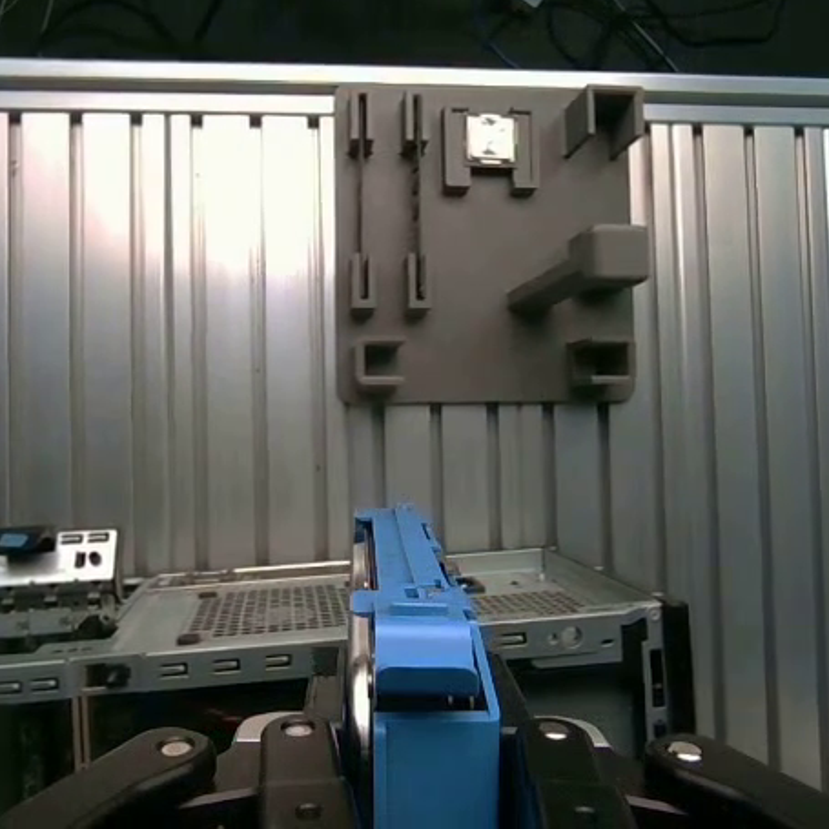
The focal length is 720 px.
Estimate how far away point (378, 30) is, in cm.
133.2
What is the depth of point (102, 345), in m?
0.475
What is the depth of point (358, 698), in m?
0.122
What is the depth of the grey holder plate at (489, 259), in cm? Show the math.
True size ≈ 21.4 cm
Opposite edges: (492, 90), (492, 401)
Apparent size = 401 - 90 = 311 px
Distance from the camera = focal length × true size / apparent size = 720 × 21.4 / 311 = 49.5 cm
